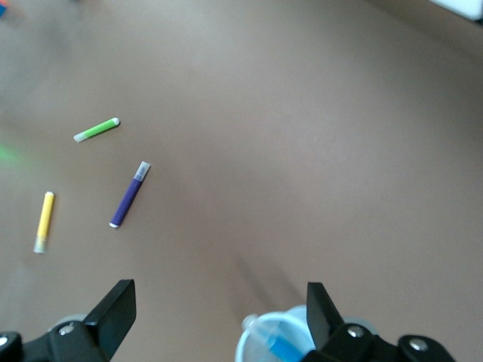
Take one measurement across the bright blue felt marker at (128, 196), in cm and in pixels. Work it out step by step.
Real size: about 13.2 cm
Edges: (113, 227), (147, 162)
Apparent size = sqrt((147 - 113)^2 + (227 - 162)^2) = 73 px
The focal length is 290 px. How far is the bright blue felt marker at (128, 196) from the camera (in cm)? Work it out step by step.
Depth = focal length * real size / apparent size = 290 * 13.2 / 73 = 52.4 cm
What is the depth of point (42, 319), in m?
0.564
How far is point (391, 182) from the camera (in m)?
0.346
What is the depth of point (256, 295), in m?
0.384
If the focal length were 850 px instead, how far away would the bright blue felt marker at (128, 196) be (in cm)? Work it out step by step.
Depth = focal length * real size / apparent size = 850 * 13.2 / 73 = 153.7 cm
